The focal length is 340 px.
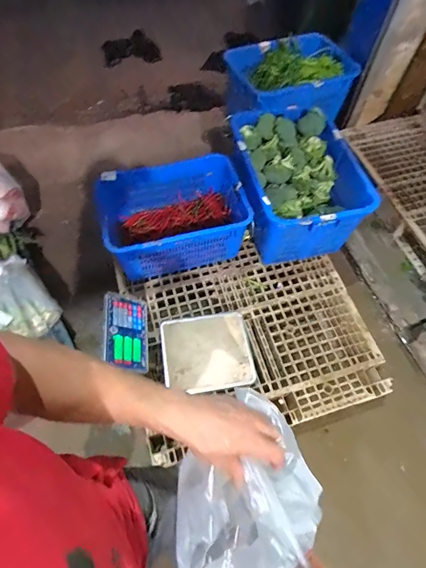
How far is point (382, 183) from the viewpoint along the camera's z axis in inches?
71.64

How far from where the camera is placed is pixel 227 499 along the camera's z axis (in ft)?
1.988

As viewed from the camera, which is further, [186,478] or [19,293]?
[19,293]

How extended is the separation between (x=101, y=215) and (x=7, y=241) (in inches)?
16.52

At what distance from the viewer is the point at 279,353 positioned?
140.7cm

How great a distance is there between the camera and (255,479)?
17.93 inches

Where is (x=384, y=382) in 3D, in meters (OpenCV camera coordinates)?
(0.677, 0.388, 1.341)

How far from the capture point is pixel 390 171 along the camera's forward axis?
6.308 ft

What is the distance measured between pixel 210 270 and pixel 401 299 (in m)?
0.929

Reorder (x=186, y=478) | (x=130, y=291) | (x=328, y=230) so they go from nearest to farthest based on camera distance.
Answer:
(x=186, y=478)
(x=328, y=230)
(x=130, y=291)

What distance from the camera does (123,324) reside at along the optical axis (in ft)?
3.443

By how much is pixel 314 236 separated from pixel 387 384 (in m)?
0.648

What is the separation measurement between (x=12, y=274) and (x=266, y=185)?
116.0cm

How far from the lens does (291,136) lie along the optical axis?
1554mm

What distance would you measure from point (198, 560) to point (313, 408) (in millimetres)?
755

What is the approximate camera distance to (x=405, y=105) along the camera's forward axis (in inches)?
82.23

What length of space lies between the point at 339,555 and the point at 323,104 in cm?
211.4

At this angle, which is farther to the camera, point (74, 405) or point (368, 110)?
point (368, 110)

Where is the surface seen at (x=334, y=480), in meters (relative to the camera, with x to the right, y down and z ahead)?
(0.488, 0.790, 1.366)

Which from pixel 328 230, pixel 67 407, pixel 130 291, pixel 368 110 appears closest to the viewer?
pixel 67 407

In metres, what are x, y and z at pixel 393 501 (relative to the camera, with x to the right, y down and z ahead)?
(0.688, 0.832, 1.300)

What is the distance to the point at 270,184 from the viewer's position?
1.522 metres

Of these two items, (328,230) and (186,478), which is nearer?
(186,478)
